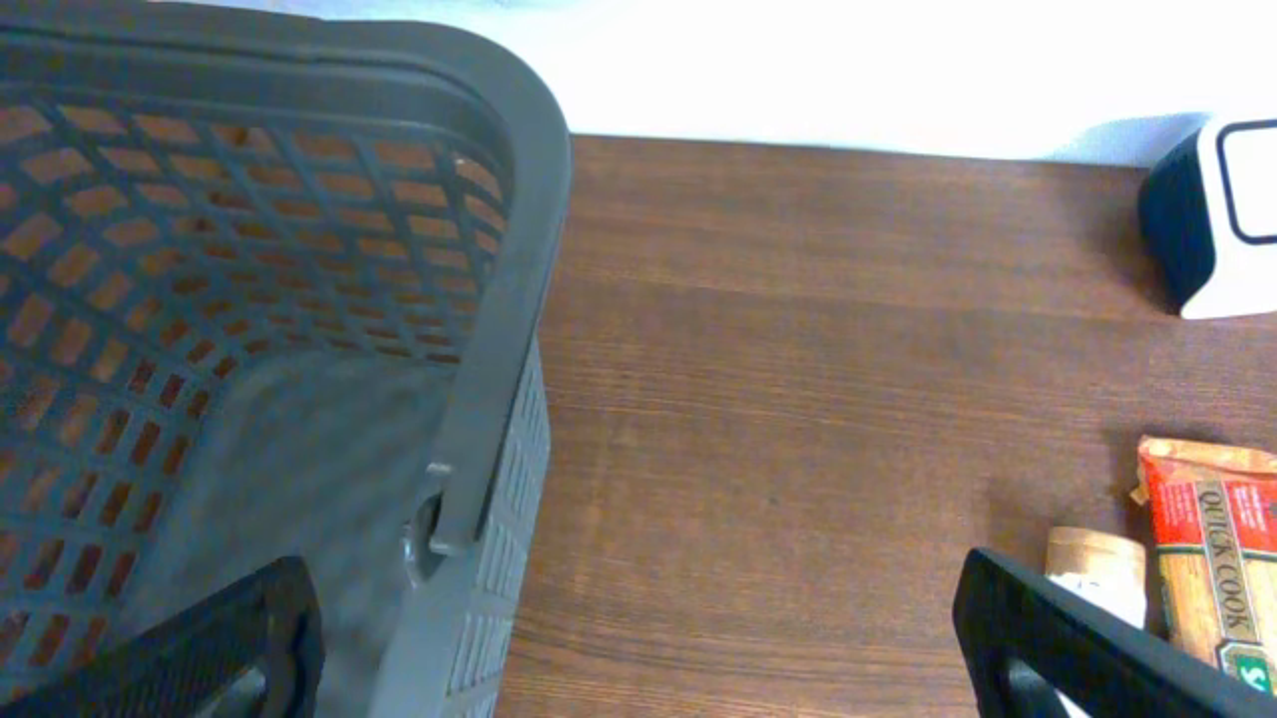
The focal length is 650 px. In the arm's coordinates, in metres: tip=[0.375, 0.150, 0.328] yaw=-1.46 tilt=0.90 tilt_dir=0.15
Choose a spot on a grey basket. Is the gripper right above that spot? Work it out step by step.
Grey basket: at (184, 377)
Where the gripper would land: (664, 651)
Gap right in the picture ≈ -0.308 m
Gap up in the picture ≈ 0.156 m
Picture right, in the arm's axes = (cos(yaw), sin(yaw)) = (cos(-1.46), sin(-1.46)) = (0.111, -0.994)
Picture up, in the arm's axes = (-sin(yaw), cos(yaw)) = (0.994, 0.111)
Move = gap right × picture right + gap up × picture up = -0.308 × (0.111, -0.994) + 0.156 × (0.994, 0.111) = (0.121, 0.323) m
New position = tip + move = (0.375, 0.150) + (0.121, 0.323) = (0.496, 0.473) m
Length of the move = √(0.121² + 0.323²) = 0.345 m
Lined up (within 0.02 m)? 0.345 ≥ 0.02, so no
